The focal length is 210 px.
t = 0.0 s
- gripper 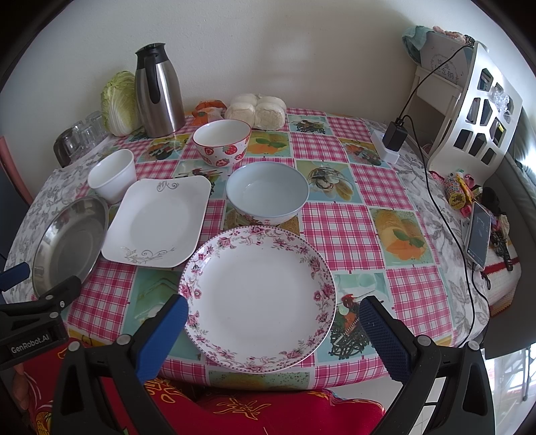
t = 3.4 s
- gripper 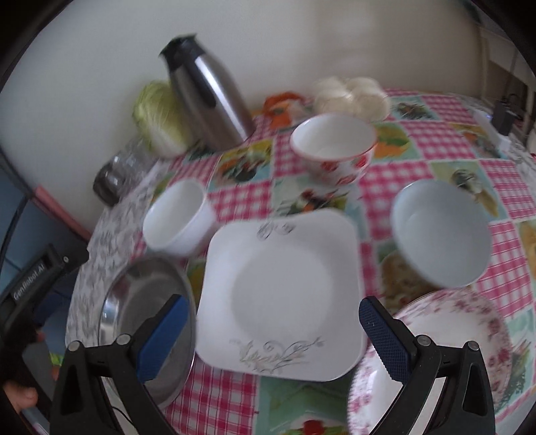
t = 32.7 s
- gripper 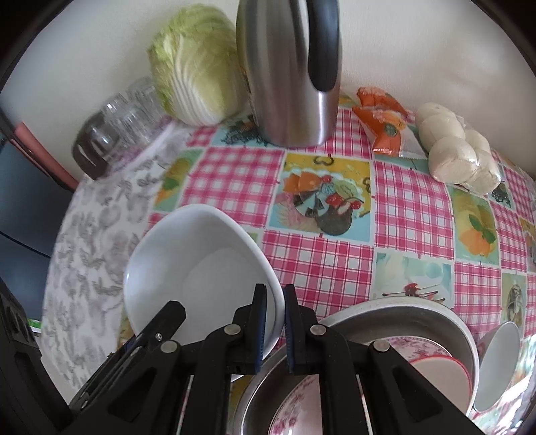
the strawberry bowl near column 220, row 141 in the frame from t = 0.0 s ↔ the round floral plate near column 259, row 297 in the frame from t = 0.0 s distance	34cm
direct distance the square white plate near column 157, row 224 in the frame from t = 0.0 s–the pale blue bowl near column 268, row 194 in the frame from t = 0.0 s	18cm
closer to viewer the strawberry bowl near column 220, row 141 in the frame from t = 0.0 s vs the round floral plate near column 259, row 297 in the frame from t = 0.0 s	the round floral plate
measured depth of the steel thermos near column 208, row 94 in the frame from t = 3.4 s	27cm
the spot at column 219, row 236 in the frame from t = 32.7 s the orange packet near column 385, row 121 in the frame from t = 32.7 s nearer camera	the spot at column 219, row 236 in the frame from t = 32.7 s
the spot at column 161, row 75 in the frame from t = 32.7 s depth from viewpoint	18cm
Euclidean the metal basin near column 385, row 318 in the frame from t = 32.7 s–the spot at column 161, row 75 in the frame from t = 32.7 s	36cm
